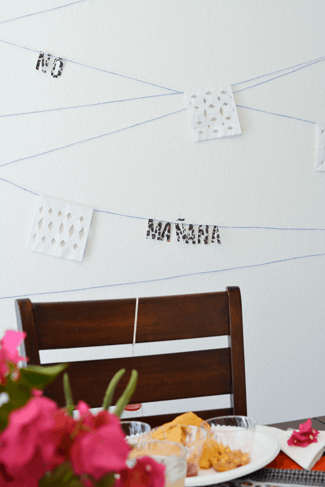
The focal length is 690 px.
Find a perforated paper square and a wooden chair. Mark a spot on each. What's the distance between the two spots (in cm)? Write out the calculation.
Perforated paper square: at (60, 229), depth ≈ 188.4 cm
Wooden chair: at (149, 329), depth ≈ 126.1 cm
Gap across the image ≈ 32.0 cm
Depth gap = 188.4 - 126.1 = 62.3 cm
Straight-line distance = sqrt(gap across the image^2 + depth gap^2) = sqrt(32.0^2 + 62.3^2) = 70.0 cm
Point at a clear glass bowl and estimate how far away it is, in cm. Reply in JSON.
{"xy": [229, 441], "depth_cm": 93.2}
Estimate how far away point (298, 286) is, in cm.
209.0
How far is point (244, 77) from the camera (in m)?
2.041
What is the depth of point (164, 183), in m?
1.967
